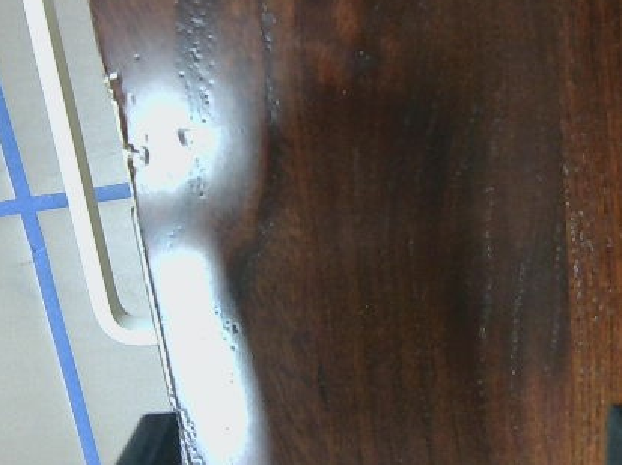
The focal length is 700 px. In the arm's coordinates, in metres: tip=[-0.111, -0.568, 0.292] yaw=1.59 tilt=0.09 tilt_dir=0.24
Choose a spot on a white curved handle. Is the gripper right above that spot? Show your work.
White curved handle: pixel (127, 328)
Where the gripper would land: (366, 291)
Gap right in the image ≈ -0.100 m
Gap up in the image ≈ -0.035 m
Image right, in the arm's axes = (cos(yaw), sin(yaw)) = (cos(1.59), sin(1.59)) = (-0.019, 1.000)
Image up, in the arm's axes = (-sin(yaw), cos(yaw)) = (-1.000, -0.019)
Move = gap right × image right + gap up × image up = -0.100 × (-0.019, 1.000) + (-0.035) × (-1.000, -0.019) = (0.037, -0.099) m
Goal = tip + move = (-0.111, -0.568) + (0.037, -0.099) = (-0.074, -0.667) m
Distance to move = √(0.037² + (-0.099)²) = 0.106 m
Lined up (within 0.02 m)? 0.106 ≥ 0.02, so no
